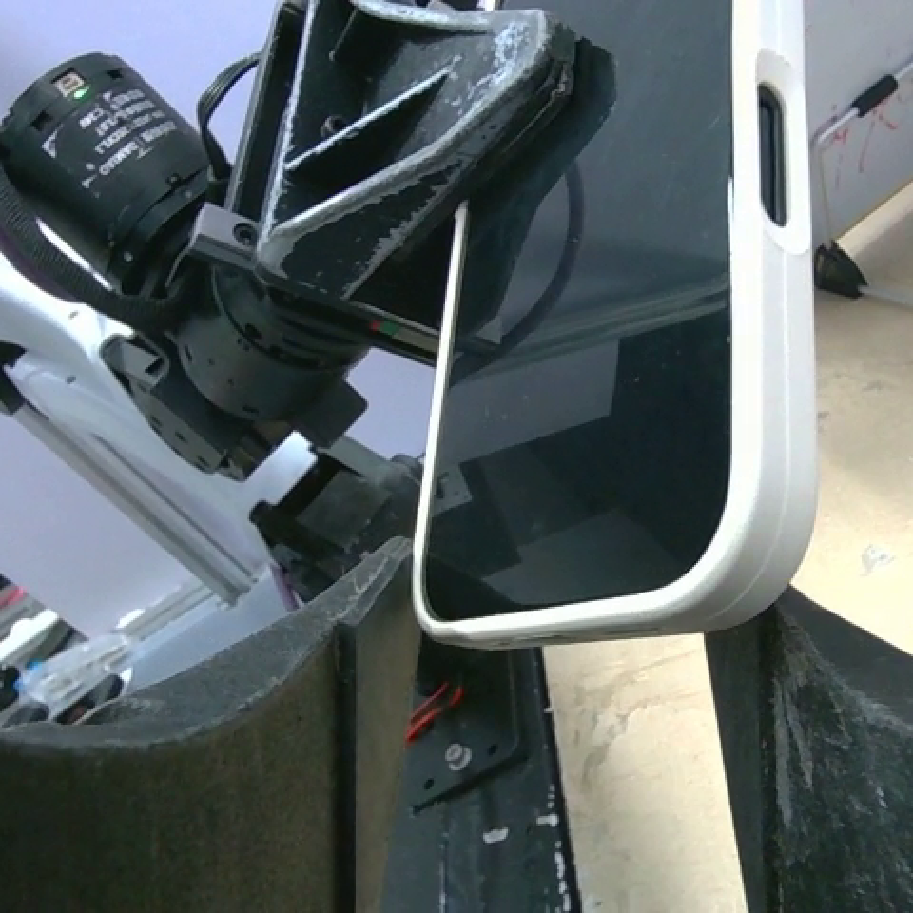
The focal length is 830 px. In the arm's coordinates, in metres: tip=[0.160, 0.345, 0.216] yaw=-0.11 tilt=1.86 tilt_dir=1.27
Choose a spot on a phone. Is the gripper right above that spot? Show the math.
Phone: pixel (619, 480)
Where the gripper would land: (562, 554)
Error right in the image ≈ 0.027 m
Error up in the image ≈ -0.036 m (measured in the arm's xy plane; from this camera angle, the point appears above the landing spot)
Image right, in the arm's axes = (cos(yaw), sin(yaw)) = (cos(-0.11), sin(-0.11)) = (0.994, -0.110)
Image up, in the arm's axes = (-sin(yaw), cos(yaw)) = (0.110, 0.994)
Move = error right × image right + error up × image up = 0.027 × (0.994, -0.110) + (-0.036) × (0.110, 0.994) = (0.023, -0.039) m
Target = tip + move = (0.160, 0.345) + (0.023, -0.039) = (0.183, 0.306) m
Distance to move = √(0.023² + (-0.039)²) = 0.045 m
Lined up (within 0.02 m)? 0.045 ≥ 0.02, so no
